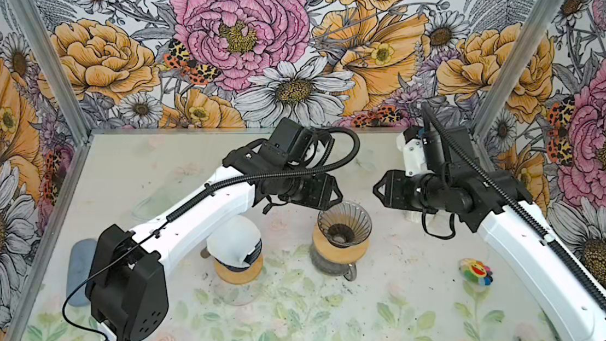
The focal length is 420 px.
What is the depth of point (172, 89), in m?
1.174
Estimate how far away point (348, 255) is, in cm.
87.4
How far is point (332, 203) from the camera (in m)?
0.781
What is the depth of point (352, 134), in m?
0.696
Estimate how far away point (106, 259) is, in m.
0.500
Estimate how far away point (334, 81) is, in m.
1.148
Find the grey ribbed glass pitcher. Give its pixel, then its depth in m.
(325, 265), 0.926 m
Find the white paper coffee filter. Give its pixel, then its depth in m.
(240, 235), 0.807 m
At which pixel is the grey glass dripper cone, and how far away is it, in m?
(348, 224), 0.895 m
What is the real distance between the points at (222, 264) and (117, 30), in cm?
64.8
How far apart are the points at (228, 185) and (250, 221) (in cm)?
23.6
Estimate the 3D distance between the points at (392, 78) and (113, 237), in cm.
89.6
